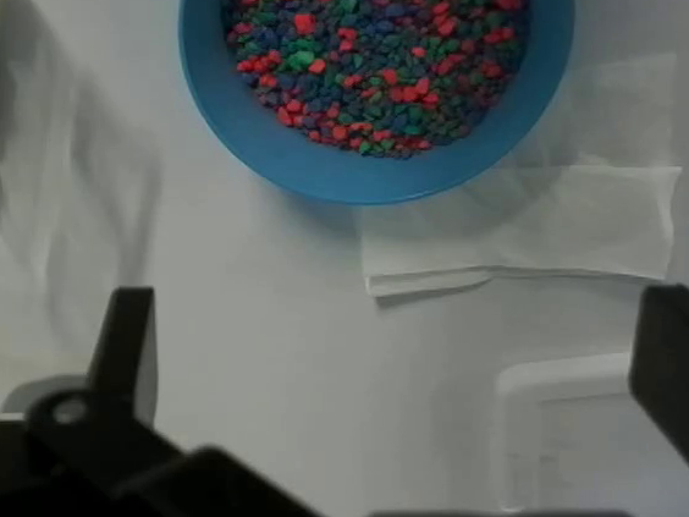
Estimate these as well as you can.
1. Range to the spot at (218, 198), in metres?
Roughly 0.530 m
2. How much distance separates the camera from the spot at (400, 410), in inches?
Roughly 24.8 in
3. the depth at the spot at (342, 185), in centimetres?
Roughly 46.1 cm
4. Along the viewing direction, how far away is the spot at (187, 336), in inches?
Roughly 23.3 in
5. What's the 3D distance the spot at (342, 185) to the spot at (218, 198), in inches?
Roughly 4.0 in
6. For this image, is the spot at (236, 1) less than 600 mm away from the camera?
Yes
